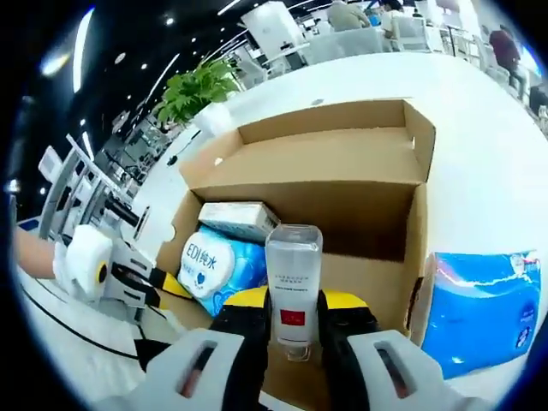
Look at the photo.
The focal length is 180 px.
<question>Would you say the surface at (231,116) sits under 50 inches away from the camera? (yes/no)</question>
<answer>yes</answer>
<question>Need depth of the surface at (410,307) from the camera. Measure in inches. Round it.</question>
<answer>~3 inches</answer>
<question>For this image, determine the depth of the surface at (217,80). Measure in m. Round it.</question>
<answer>~0.52 metres</answer>
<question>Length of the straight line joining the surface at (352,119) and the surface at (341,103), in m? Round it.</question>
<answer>~0.03 metres</answer>
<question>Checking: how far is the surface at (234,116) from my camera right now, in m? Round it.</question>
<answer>~0.73 metres</answer>
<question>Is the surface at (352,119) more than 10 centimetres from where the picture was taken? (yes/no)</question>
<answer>yes</answer>
